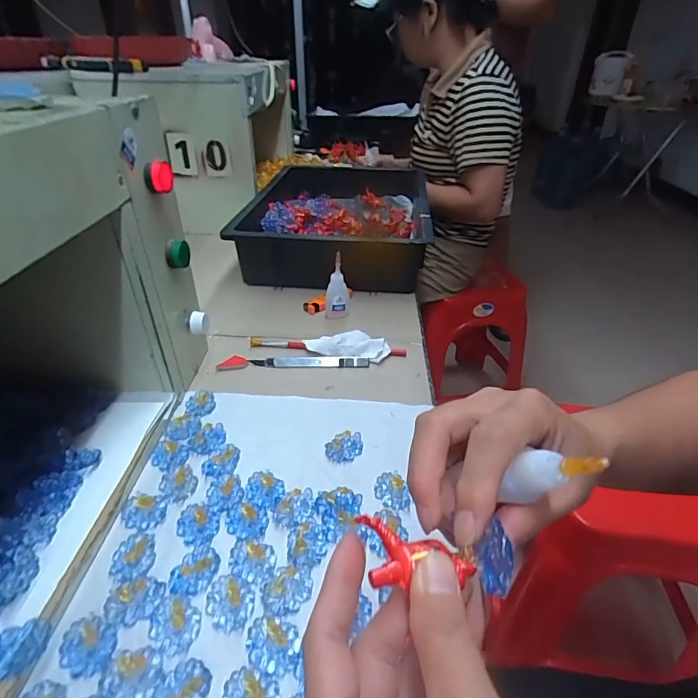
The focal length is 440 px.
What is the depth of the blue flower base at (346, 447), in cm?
42.2
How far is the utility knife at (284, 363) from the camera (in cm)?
53.6
